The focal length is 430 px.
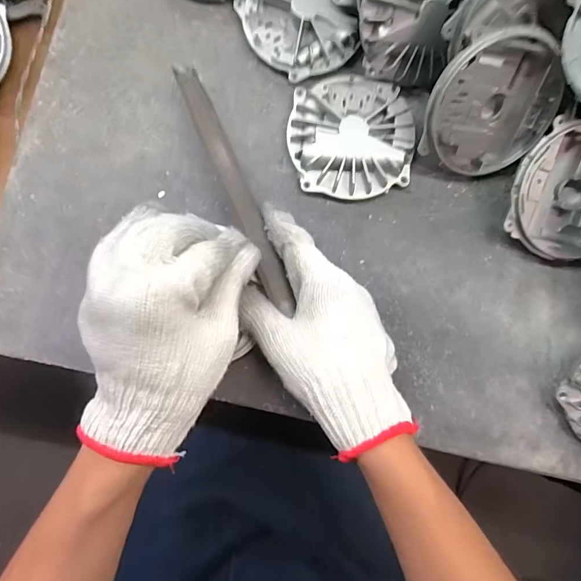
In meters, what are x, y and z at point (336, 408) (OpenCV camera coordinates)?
(0.029, 0.073, 0.265)

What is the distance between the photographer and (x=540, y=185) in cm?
34.5

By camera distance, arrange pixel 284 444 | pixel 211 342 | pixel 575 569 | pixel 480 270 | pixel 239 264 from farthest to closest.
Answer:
pixel 575 569
pixel 284 444
pixel 480 270
pixel 239 264
pixel 211 342

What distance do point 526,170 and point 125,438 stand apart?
34.7 centimetres

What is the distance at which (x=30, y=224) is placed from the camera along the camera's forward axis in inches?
14.00

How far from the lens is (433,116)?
32.9cm

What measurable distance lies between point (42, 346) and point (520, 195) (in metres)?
0.404

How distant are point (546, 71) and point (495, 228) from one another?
125mm

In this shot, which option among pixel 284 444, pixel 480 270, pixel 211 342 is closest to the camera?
pixel 211 342

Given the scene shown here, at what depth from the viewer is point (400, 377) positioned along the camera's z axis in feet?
1.170

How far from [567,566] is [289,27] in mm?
1601

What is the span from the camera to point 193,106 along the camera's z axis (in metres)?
0.344

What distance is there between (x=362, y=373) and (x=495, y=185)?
22.5 centimetres

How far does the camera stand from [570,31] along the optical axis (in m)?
0.308

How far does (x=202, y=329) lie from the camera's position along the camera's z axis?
0.254m

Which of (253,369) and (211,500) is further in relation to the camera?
(211,500)

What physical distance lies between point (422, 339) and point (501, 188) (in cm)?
15.4

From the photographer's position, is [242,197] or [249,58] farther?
[249,58]

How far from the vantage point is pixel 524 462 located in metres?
0.351

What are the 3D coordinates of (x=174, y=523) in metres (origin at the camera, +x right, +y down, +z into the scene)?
(-0.117, 0.235, 0.431)

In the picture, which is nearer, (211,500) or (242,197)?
(242,197)

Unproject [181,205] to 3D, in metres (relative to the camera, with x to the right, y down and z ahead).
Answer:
(-0.093, -0.073, 0.365)

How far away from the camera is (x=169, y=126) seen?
372 mm
